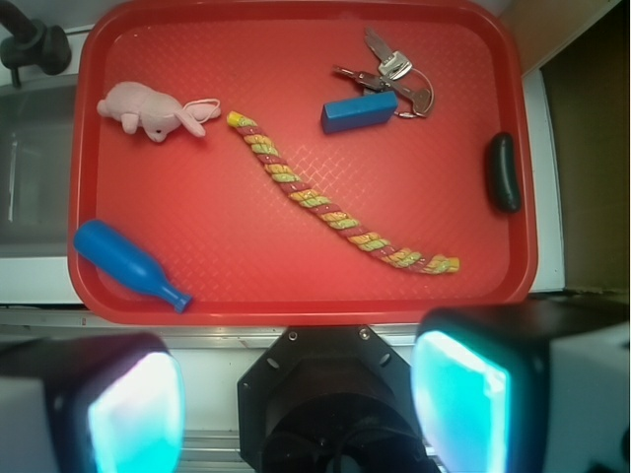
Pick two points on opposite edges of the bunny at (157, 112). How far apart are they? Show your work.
Actual span: about 4.1 cm
Edge pixels: (152, 140), (162, 93)
Apparent span = sqrt((162 - 152)^2 + (140 - 93)^2) = 48 px
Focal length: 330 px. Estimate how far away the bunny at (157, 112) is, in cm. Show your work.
Distance from the camera = focal length * actual span / apparent span = 330 * 4.1 / 48 = 28.2 cm
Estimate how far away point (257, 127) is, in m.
0.284
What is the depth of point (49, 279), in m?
0.285
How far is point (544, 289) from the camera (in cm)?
29.3
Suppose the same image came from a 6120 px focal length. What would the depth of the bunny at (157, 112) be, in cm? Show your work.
Distance from the camera = focal length * actual span / apparent span = 6120 * 4.1 / 48 = 522.7 cm
